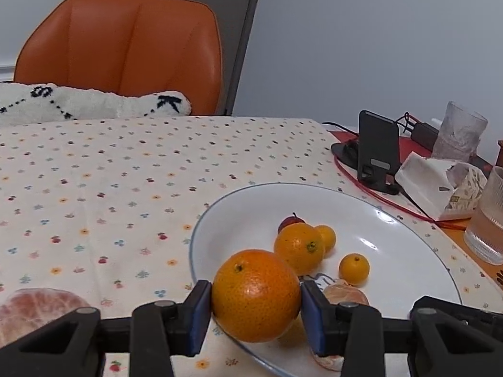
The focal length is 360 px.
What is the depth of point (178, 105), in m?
0.66
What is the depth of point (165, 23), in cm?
68.6
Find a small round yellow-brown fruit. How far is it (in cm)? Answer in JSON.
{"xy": [353, 267], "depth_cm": 26.7}
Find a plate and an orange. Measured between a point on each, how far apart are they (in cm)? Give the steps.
Plate: pixel (406, 272), depth ≈ 28.6 cm
Orange: pixel (255, 291), depth ≈ 13.5 cm
Offset in the image plane ≈ 13.2 cm
Depth offset = 28.6 - 13.5 = 15.1 cm
Distance = √(offset in the image plane² + depth offset²) = √(13.2² + 15.1²) = 20.1 cm
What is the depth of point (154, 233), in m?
0.28
